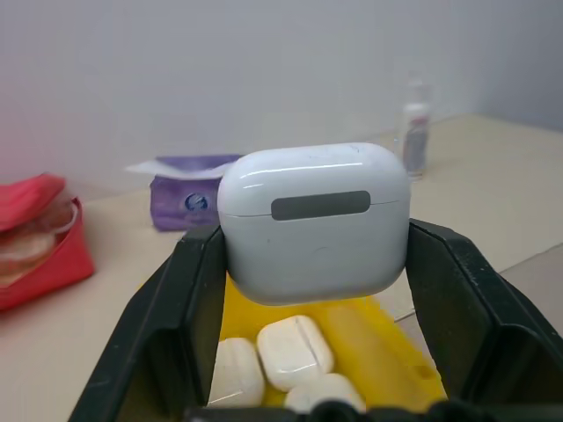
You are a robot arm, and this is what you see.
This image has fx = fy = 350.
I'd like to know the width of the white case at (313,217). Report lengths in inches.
2
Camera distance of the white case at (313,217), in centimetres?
8
